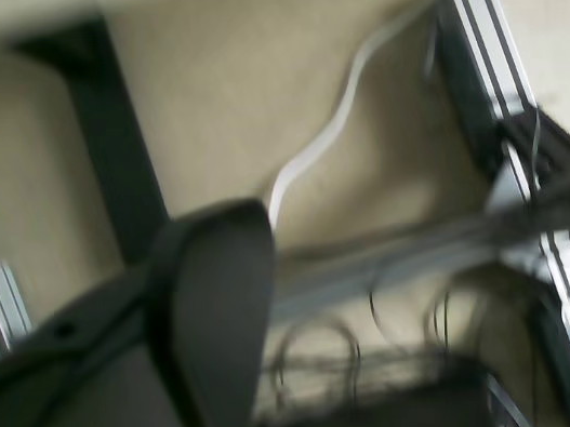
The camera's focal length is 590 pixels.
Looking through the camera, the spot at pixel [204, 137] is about 0.62 m away.
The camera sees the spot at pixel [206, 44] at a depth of 0.62 m.
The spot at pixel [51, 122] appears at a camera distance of 0.61 m.
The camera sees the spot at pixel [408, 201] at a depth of 0.55 m.
